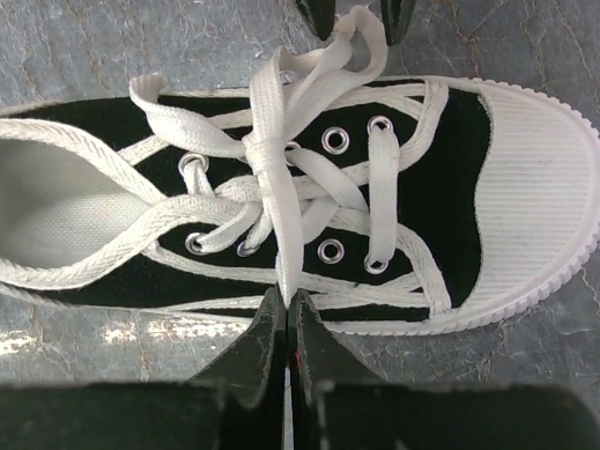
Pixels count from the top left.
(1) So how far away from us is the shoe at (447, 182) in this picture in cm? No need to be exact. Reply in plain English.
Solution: Maybe 15cm.
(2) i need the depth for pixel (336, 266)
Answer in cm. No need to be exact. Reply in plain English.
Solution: I'd estimate 15cm.
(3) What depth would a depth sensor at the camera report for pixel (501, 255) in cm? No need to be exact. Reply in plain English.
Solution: Roughly 15cm from the viewpoint.
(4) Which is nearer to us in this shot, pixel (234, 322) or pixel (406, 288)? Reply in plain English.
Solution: Closer: pixel (406, 288)
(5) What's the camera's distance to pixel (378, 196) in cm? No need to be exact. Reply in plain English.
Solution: It's 14cm away.
